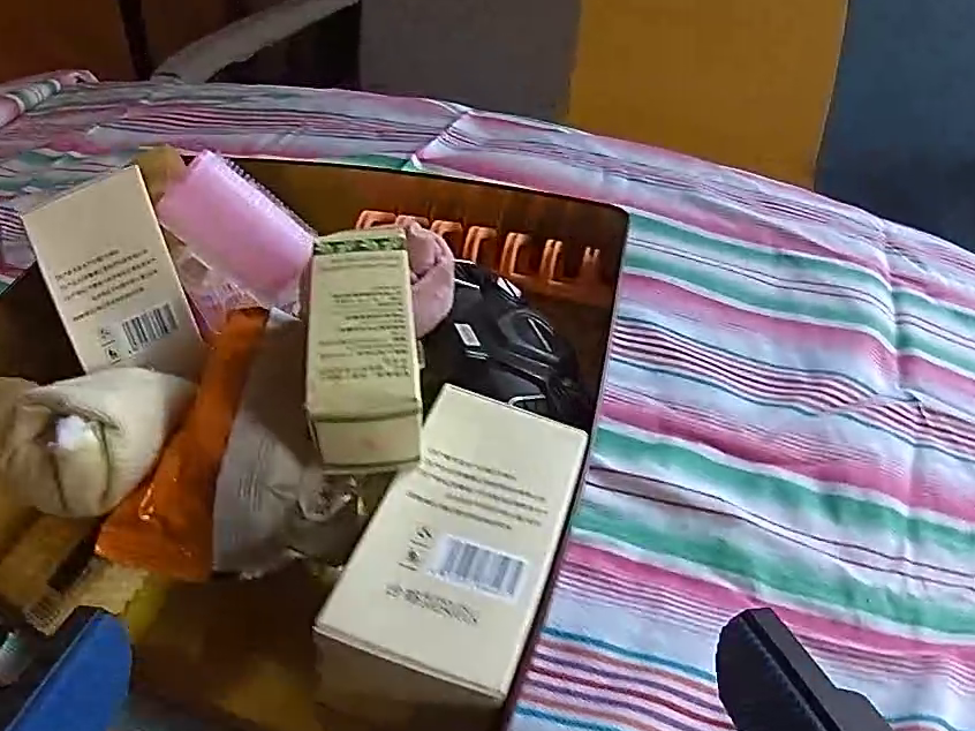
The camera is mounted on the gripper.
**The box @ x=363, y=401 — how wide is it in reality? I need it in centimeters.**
The breadth of the box @ x=363, y=401 is about 3.0 cm.

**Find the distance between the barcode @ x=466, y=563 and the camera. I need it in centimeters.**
The range from the camera to the barcode @ x=466, y=563 is 18.4 cm.

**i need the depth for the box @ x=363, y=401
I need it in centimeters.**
The box @ x=363, y=401 appears at a camera distance of 18.4 cm.

